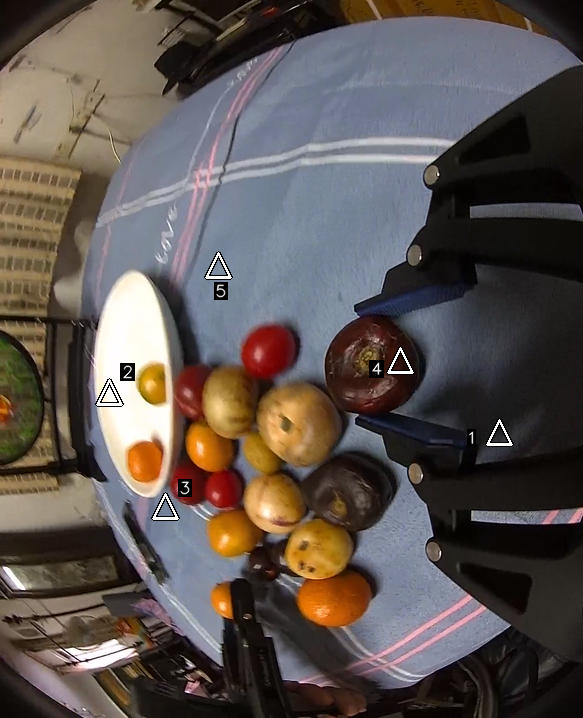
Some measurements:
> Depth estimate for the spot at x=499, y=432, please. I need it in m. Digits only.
0.093
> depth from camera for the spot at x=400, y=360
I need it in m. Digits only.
0.101
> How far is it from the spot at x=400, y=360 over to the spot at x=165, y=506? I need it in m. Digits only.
0.318
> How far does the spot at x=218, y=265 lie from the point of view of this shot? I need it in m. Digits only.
0.207
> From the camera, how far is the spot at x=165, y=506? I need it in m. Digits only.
0.277
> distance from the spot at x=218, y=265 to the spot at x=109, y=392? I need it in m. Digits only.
0.277
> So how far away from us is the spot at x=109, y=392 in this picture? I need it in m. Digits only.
0.341
